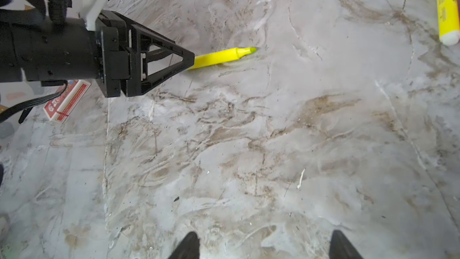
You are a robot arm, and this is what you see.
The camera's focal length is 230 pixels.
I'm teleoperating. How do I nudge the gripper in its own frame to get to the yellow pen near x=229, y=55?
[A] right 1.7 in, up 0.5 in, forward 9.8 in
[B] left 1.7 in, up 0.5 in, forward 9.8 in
[B] left 1.7 in, up 0.5 in, forward 9.8 in
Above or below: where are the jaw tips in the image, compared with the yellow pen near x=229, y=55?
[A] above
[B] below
[B] below
